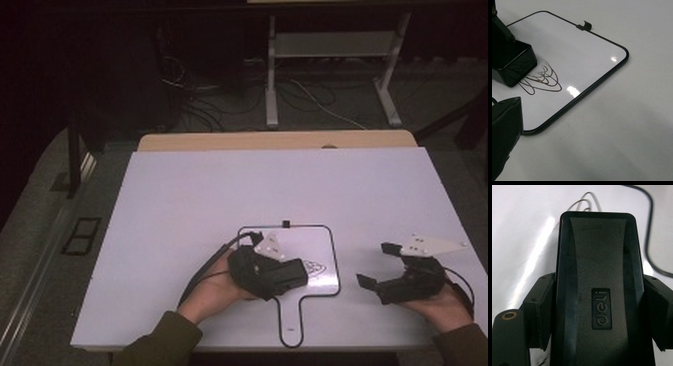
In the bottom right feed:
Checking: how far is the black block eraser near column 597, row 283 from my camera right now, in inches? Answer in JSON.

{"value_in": 3.2}

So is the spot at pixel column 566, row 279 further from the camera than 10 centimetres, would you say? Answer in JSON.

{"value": false}

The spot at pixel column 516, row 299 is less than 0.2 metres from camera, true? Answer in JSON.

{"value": true}

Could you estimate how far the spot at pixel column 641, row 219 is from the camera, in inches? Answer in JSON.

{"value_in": 5.7}

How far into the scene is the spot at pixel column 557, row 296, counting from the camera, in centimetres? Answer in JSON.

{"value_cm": 7.8}

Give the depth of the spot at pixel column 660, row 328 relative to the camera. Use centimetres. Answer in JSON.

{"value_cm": 6.9}

